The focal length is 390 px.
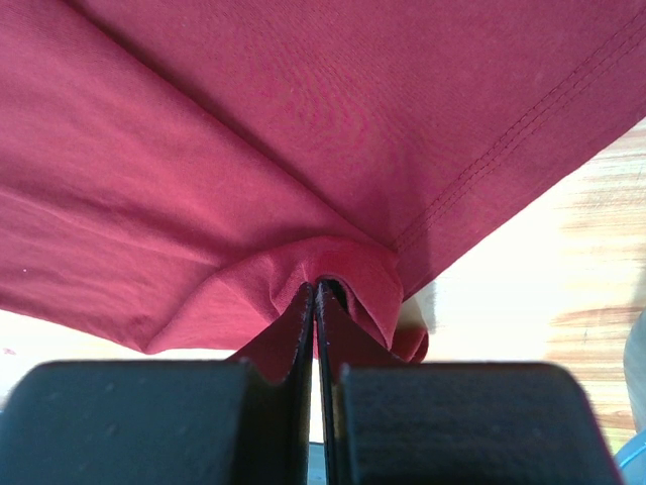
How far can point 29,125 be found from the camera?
0.624 feet

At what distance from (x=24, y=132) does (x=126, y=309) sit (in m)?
0.130

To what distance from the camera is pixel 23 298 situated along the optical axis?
28.7cm

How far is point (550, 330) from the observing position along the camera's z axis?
0.207m

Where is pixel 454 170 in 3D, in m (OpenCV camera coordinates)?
(0.057, -0.030, 0.164)

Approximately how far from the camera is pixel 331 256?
0.175 meters

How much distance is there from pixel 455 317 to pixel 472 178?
0.087 meters

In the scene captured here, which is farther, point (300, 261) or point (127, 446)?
point (300, 261)

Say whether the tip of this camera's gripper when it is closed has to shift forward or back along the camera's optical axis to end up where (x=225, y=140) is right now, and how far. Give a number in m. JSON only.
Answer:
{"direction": "forward", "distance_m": 0.023}

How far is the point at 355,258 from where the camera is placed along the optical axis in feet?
0.583

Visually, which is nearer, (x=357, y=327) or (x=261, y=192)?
(x=357, y=327)

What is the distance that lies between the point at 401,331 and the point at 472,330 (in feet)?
0.130

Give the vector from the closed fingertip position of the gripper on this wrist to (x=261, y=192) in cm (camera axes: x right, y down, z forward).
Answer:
(-2.6, -4.3, 3.5)

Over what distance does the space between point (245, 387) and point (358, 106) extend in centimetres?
13.9

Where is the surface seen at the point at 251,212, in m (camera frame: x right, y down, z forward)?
(-0.033, -0.014, 0.192)

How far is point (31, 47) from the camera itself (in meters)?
0.158

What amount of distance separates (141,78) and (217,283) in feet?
0.342

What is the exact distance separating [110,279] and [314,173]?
16.6 cm

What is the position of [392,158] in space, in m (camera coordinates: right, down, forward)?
(0.031, -0.035, 0.166)

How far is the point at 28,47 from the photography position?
0.519 ft

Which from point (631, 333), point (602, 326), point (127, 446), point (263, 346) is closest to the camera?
point (127, 446)

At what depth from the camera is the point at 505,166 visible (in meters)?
0.158

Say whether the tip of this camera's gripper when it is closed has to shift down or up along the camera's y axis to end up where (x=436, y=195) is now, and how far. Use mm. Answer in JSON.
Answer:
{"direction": "up", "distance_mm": 40}

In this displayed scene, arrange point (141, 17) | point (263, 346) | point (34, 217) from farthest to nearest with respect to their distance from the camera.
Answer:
point (34, 217), point (141, 17), point (263, 346)

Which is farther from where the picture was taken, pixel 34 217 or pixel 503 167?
pixel 34 217

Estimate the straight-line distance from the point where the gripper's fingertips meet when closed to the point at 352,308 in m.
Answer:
0.021

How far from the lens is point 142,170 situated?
0.632ft
